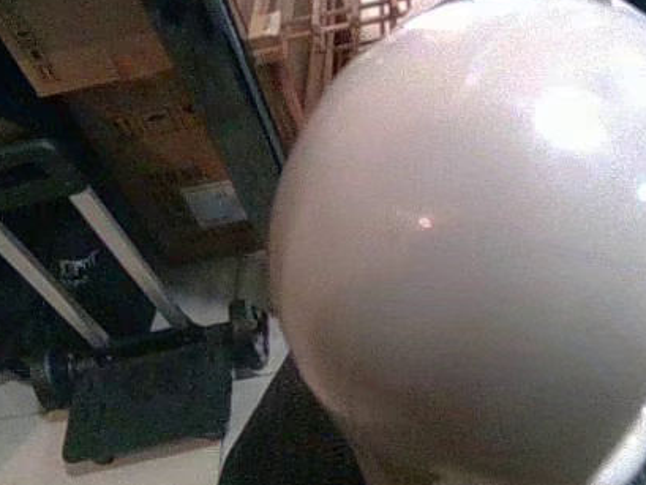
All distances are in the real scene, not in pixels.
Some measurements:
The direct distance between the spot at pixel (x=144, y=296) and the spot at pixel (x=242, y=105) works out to 41.0cm.
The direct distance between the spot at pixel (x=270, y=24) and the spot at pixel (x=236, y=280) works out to 48.9cm.
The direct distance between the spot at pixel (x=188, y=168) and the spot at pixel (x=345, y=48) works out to 35.8cm.
